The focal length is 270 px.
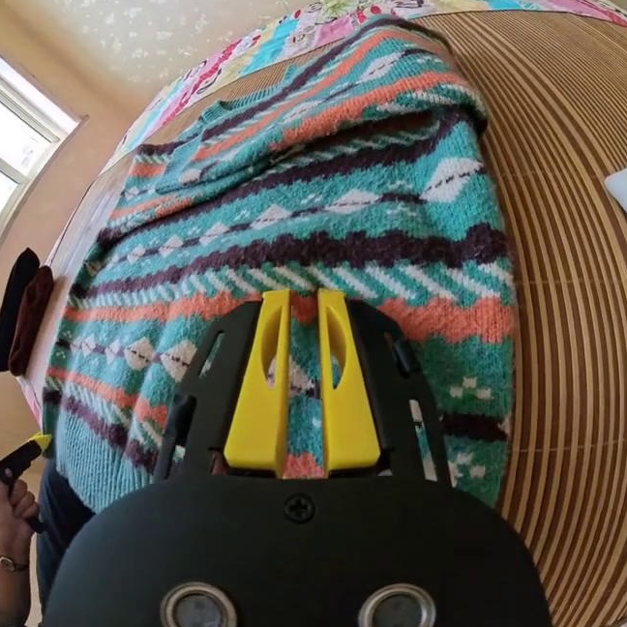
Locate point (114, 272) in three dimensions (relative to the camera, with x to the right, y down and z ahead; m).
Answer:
(-0.280, -0.055, 0.317)

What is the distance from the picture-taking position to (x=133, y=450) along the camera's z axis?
0.564 feet

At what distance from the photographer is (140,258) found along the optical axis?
0.986 feet

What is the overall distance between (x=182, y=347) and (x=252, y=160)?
0.625 ft

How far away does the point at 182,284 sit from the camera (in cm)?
22.3

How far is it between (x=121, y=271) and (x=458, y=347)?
385 millimetres

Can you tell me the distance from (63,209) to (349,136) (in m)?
1.686

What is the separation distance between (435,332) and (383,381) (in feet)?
0.195

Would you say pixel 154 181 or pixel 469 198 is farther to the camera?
pixel 154 181

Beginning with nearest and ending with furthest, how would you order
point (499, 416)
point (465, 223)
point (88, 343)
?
1. point (499, 416)
2. point (465, 223)
3. point (88, 343)

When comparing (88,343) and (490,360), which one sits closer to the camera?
(490,360)

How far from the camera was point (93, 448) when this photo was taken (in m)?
0.201

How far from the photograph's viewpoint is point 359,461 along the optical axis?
0.202 ft

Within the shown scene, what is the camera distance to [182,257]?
257 mm

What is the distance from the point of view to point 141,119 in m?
0.984

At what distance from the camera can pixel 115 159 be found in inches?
33.04

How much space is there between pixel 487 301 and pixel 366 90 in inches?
7.13

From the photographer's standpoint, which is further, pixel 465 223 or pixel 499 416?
pixel 465 223

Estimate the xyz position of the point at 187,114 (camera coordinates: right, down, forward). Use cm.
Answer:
(-34.3, -54.4, 57.4)

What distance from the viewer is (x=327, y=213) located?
188 mm

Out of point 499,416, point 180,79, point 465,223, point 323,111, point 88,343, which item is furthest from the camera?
point 180,79

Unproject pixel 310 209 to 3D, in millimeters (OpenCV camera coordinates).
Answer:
(-2, -81, 204)

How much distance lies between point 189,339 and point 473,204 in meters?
0.205
